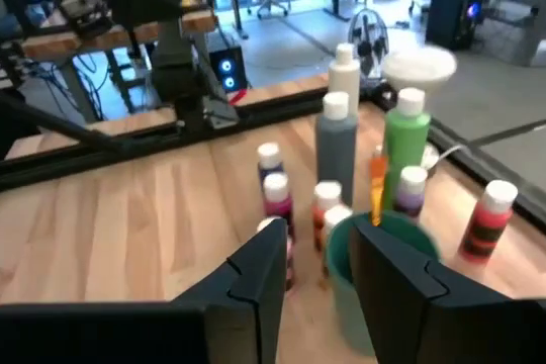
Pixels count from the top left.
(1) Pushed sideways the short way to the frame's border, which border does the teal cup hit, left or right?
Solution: right
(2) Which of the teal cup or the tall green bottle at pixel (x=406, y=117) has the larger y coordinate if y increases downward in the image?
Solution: the teal cup
